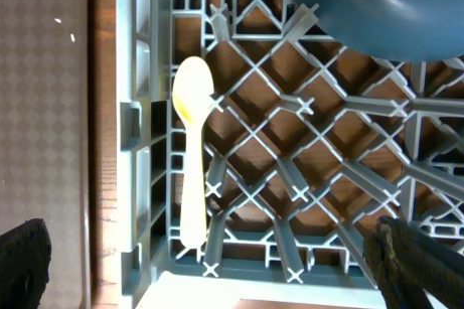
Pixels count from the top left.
The left-right offset of the spoon seen at (192, 89) with respect to the end effector is 1.0 centimetres left.
Depth-wise, along the approach, the spoon seen at (192, 89) lies in front of the fingers by 17.4 centimetres.
